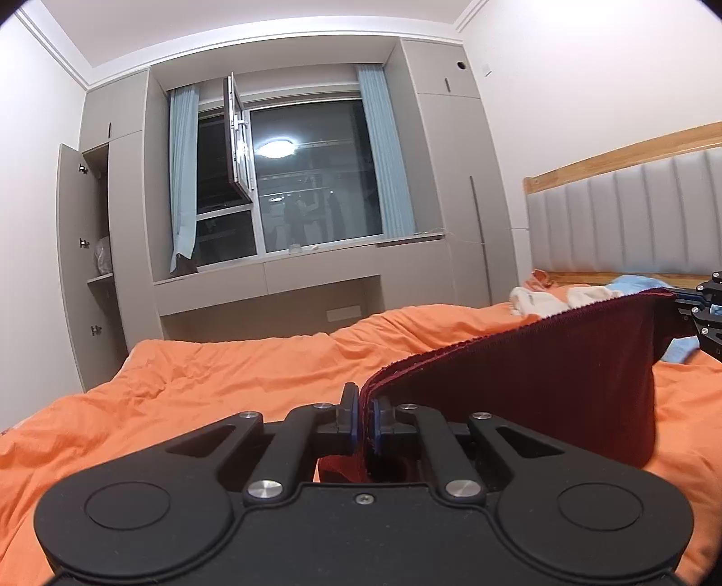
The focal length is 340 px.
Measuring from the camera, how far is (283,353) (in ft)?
3.759

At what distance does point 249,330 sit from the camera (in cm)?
201.9

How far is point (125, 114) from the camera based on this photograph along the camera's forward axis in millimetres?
1545

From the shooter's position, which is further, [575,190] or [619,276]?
[575,190]

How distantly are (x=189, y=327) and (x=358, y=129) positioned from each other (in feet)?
7.076

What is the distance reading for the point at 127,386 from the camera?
2.908 feet

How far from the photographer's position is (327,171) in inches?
106.60

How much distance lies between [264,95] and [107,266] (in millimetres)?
1819

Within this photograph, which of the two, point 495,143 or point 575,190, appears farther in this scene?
point 495,143

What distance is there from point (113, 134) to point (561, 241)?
9.145 ft

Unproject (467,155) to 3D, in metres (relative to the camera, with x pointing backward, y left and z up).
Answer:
(-2.086, -0.699, 1.071)

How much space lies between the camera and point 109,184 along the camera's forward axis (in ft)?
5.182

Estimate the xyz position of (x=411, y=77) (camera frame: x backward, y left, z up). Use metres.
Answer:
(-1.958, -0.320, 1.653)

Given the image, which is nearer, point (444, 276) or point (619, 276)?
point (619, 276)

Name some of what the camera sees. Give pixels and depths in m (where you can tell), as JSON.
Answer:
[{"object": "orange duvet", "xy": [235, 374], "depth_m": 1.095}, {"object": "dark red garment", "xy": [554, 374]}, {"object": "dark window", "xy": [315, 180]}, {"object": "grey padded headboard", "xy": [622, 217], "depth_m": 1.048}]

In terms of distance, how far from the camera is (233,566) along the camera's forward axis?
3.8 centimetres

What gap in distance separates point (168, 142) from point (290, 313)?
169.4 centimetres

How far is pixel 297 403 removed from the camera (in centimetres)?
85.5
